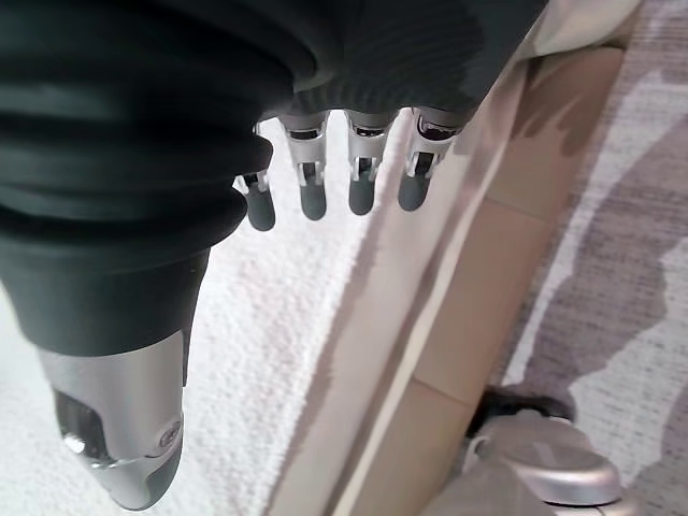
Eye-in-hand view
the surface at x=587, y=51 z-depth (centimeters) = 30.5
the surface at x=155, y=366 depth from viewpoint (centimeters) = 6.5
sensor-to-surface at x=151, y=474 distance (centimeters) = 7.1
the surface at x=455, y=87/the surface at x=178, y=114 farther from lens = surface at x=455, y=87
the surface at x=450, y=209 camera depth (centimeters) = 29.3
